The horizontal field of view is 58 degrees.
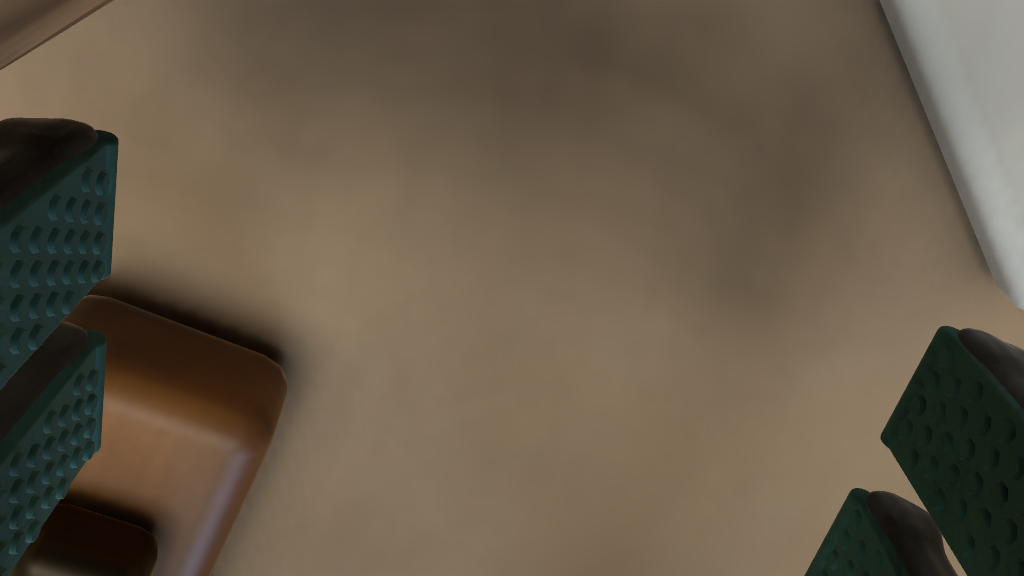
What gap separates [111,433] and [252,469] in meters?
0.028

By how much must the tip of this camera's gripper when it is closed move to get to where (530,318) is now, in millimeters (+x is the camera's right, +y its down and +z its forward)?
(5, -7, 70)

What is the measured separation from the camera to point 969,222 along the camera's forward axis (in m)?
0.197

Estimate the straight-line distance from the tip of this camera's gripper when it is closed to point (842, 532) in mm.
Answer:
57

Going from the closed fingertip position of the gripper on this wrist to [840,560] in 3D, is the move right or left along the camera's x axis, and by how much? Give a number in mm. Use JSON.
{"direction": "right", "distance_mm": 51}

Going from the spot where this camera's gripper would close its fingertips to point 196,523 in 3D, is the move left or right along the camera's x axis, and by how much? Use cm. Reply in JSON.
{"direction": "left", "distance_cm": 6.4}

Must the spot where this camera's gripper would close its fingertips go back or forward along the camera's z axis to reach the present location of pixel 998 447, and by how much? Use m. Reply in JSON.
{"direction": "back", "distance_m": 0.022}

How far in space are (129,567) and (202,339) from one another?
0.047 metres

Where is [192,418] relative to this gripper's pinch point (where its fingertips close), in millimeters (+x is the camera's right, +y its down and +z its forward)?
(-61, 11, 46)

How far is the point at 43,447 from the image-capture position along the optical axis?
0.384ft

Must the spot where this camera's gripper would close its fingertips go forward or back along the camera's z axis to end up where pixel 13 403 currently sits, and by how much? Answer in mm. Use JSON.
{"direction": "back", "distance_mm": 23}

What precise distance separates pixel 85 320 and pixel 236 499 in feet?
0.155

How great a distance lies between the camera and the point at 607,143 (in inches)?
7.34

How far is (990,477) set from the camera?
0.114 metres

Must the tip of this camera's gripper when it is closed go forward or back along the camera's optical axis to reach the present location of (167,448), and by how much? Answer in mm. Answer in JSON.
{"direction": "forward", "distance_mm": 48}

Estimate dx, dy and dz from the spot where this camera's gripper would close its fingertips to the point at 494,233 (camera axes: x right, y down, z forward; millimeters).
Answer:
(-3, -26, 60)

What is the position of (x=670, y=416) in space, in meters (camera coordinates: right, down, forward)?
(0.037, 0.030, 0.220)

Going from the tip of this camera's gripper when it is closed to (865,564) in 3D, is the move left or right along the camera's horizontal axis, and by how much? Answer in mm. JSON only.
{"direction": "right", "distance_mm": 53}

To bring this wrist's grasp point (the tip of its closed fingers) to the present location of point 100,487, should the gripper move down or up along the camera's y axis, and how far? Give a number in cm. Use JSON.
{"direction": "down", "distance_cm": 2.6}

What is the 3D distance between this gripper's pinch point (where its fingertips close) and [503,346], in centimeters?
7.4
